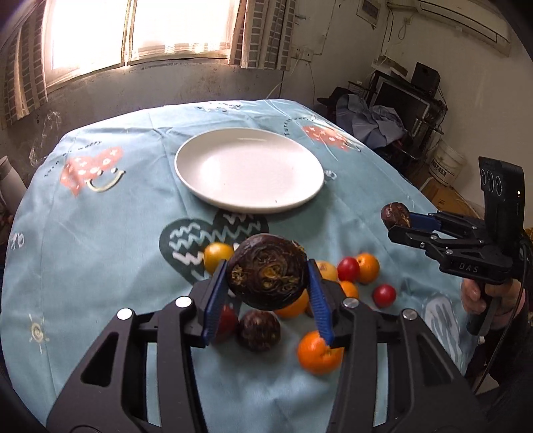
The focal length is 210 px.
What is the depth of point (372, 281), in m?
0.227
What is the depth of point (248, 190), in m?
0.316
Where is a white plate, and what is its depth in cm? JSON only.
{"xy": [250, 170], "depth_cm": 35.7}
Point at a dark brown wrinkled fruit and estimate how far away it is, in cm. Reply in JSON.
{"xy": [266, 271], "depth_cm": 9.7}
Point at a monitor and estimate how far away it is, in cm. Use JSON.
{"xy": [403, 100], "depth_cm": 107.9}
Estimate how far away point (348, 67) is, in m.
1.167
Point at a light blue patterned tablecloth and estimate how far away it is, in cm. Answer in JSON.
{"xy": [100, 249], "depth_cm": 19.1}
